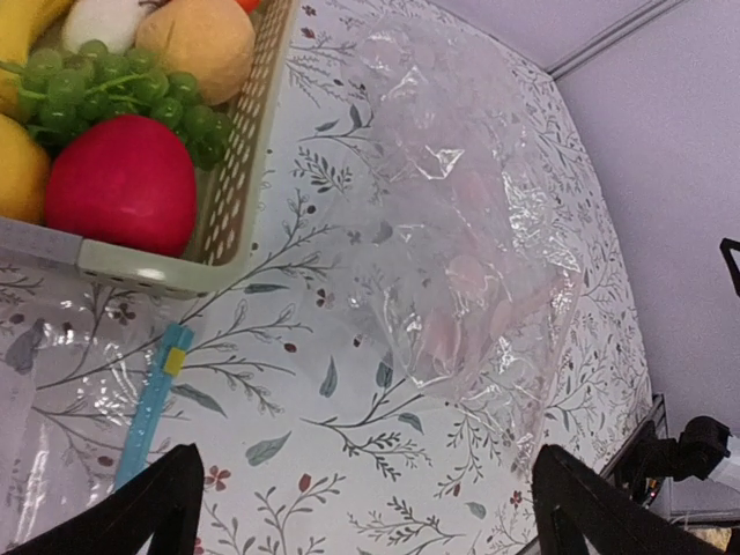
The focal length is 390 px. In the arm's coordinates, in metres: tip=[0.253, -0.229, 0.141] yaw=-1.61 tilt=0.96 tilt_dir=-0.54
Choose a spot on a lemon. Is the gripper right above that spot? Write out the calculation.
Lemon: pixel (29, 190)
Going straight down, the gripper lands at: (230, 434)
Gap right in the picture ≈ -0.124 m
Gap up in the picture ≈ 0.095 m
Picture right, in the arm's axes = (cos(yaw), sin(yaw)) = (cos(-1.61), sin(-1.61)) = (-0.039, -0.999)
Picture up, in the arm's axes = (-sin(yaw), cos(yaw)) = (0.999, -0.039)
Move = gap right × picture right + gap up × picture up = -0.124 × (-0.039, -0.999) + 0.095 × (0.999, -0.039) = (0.100, 0.120) m
New position = tip + move = (0.253, -0.229) + (0.100, 0.120) = (0.353, -0.109) m
Length of the move = √(0.100² + 0.120²) = 0.156 m
Lined up (within 0.02 m)? 0.156 ≥ 0.02, so no
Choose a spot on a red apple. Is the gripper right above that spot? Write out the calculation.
Red apple: pixel (121, 184)
Going straight down, the gripper lands at: (230, 434)
Gap right in the picture ≈ -0.077 m
Gap up in the picture ≈ 0.097 m
Picture right, in the arm's axes = (cos(yaw), sin(yaw)) = (cos(-1.61), sin(-1.61)) = (-0.039, -0.999)
Picture up, in the arm's axes = (-sin(yaw), cos(yaw)) = (0.999, -0.039)
Move = gap right × picture right + gap up × picture up = -0.077 × (-0.039, -0.999) + 0.097 × (0.999, -0.039) = (0.100, 0.073) m
New position = tip + move = (0.253, -0.229) + (0.100, 0.073) = (0.353, -0.156) m
Length of the move = √(0.100² + 0.073²) = 0.124 m
Lined up (within 0.02 m)? 0.124 ≥ 0.02, so no
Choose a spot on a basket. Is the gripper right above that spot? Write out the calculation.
Basket: pixel (67, 251)
Going straight down, the gripper lands at: (230, 434)
Gap right in the picture ≈ -0.089 m
Gap up in the picture ≈ 0.062 m
Picture right, in the arm's axes = (cos(yaw), sin(yaw)) = (cos(-1.61), sin(-1.61)) = (-0.039, -0.999)
Picture up, in the arm's axes = (-sin(yaw), cos(yaw)) = (0.999, -0.039)
Move = gap right × picture right + gap up × picture up = -0.089 × (-0.039, -0.999) + 0.062 × (0.999, -0.039) = (0.065, 0.086) m
New position = tip + move = (0.253, -0.229) + (0.065, 0.086) = (0.318, -0.143) m
Length of the move = √(0.065² + 0.086²) = 0.108 m
Lined up (within 0.02 m)? 0.108 ≥ 0.02, so no
